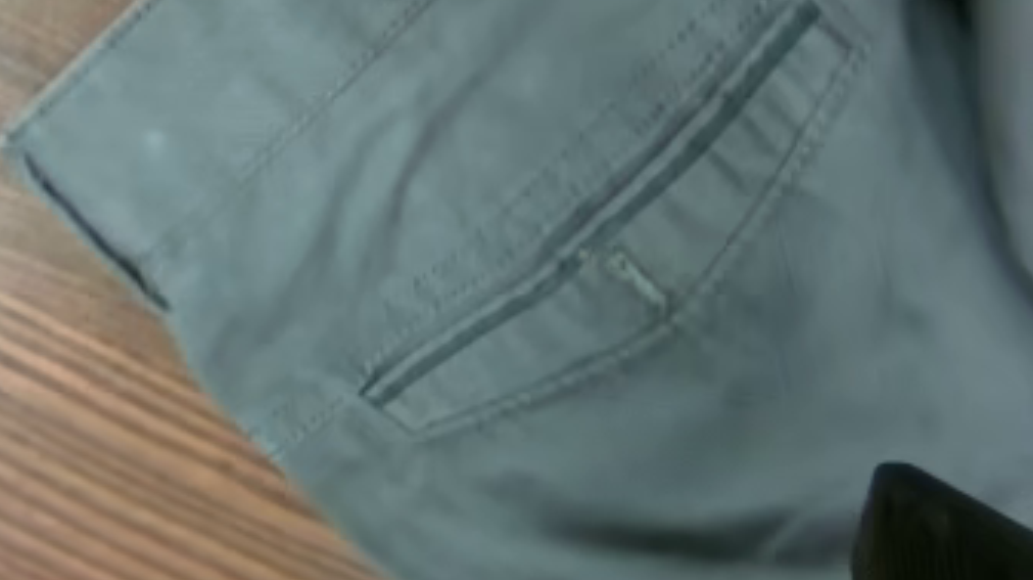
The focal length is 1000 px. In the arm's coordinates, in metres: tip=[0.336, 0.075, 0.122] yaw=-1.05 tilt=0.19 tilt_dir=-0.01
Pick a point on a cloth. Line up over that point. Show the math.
Cloth: pixel (721, 130)
Where the gripper would land: (322, 139)
Gap right in the picture ≈ 0.092 m
Gap up in the picture ≈ 0.001 m
Picture right, in the arm's axes = (cos(yaw), sin(yaw)) = (cos(-1.05), sin(-1.05)) = (0.498, -0.867)
Picture up, in the arm's axes = (-sin(yaw), cos(yaw)) = (0.867, 0.498)
Move = gap right × picture right + gap up × picture up = 0.092 × (0.498, -0.867) + 0.001 × (0.867, 0.498) = (0.047, -0.079) m
New position = tip + move = (0.336, 0.075) + (0.047, -0.079) = (0.383, -0.004) m
Length of the move = √(0.047² + (-0.079)²) = 0.092 m
Lined up already (within 0.02 m)? 0.092 ≥ 0.02, so no
